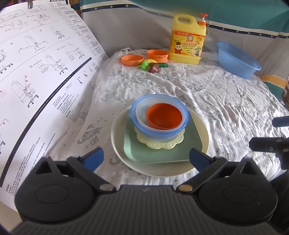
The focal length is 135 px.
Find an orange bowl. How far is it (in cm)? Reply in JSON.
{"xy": [162, 116], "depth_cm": 25.6}
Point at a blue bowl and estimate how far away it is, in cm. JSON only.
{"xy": [159, 134], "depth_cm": 20.6}
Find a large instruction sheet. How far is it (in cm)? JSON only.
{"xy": [36, 72], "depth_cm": 25.5}
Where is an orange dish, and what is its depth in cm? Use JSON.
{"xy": [132, 59], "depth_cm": 52.9}
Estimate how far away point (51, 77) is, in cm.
29.9
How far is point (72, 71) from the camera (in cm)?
37.9
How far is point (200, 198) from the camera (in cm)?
5.0
